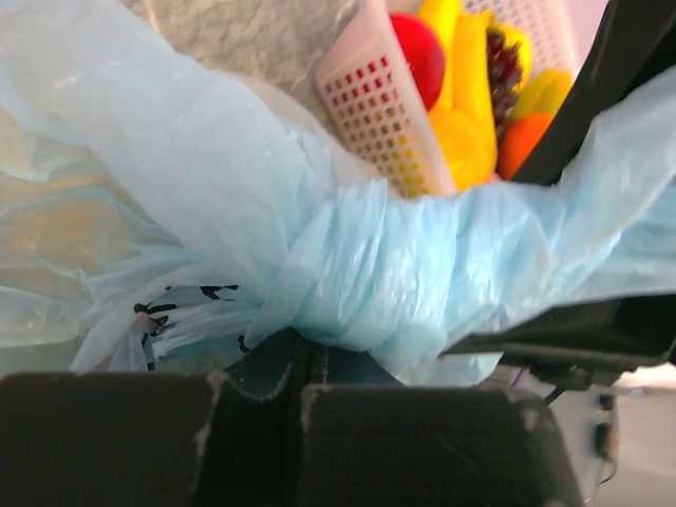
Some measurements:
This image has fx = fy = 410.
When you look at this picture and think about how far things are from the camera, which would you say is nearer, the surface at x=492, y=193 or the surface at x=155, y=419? surface at x=155, y=419
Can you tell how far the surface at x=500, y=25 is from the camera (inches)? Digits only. 17.0
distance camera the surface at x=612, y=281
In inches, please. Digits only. 4.2
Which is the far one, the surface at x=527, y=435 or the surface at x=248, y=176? surface at x=248, y=176
